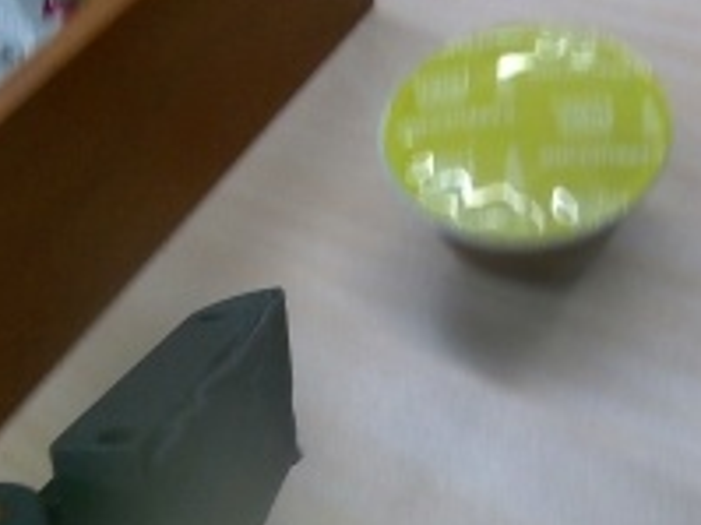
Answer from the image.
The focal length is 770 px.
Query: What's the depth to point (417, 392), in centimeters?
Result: About 15.8 cm
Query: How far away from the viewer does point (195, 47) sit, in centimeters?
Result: About 17.4 cm
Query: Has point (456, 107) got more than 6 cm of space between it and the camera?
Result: Yes
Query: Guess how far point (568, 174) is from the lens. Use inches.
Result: About 5.1 in
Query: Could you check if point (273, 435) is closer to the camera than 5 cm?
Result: No
